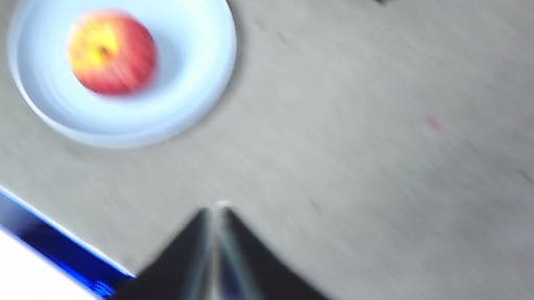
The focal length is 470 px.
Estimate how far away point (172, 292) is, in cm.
8.4
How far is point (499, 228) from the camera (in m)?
0.392
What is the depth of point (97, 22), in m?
0.377
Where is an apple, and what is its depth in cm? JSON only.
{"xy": [111, 47], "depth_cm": 37.0}
